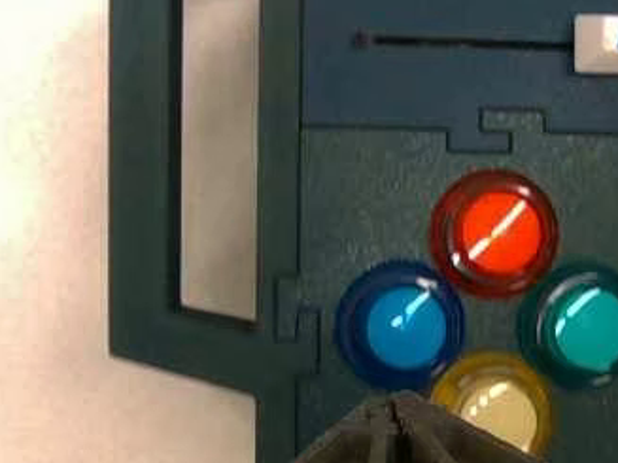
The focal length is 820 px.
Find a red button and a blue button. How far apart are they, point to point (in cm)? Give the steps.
Red button: at (494, 233), depth ≈ 20.0 cm
Blue button: at (399, 325), depth ≈ 20.0 cm
Offset across the image ≈ 3.2 cm
Depth offset = 20.0 - 20.0 = 0.0 cm
Straight-line distance = sqrt(offset across the image^2 + depth offset^2) = sqrt(3.2^2 + 0.0^2) = 3.2 cm
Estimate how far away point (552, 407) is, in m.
0.212
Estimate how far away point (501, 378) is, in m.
0.205
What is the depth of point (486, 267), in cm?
20.1
